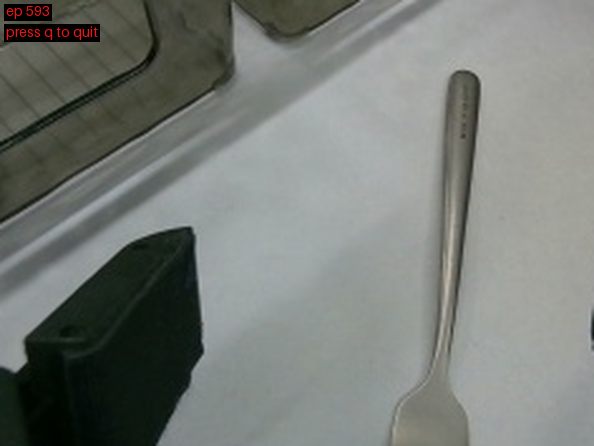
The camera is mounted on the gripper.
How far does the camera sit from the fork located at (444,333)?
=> About 17.4 cm
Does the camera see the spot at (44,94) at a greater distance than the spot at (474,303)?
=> Yes
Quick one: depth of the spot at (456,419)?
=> About 16.2 cm
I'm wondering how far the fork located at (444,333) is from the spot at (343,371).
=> About 3.5 cm
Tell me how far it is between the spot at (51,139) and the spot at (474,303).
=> About 14.4 cm
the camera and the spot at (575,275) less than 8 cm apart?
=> No
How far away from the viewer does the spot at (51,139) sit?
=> About 17.4 cm
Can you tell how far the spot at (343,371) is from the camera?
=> About 16.9 cm
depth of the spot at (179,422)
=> About 16.1 cm
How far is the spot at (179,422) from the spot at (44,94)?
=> About 13.0 cm
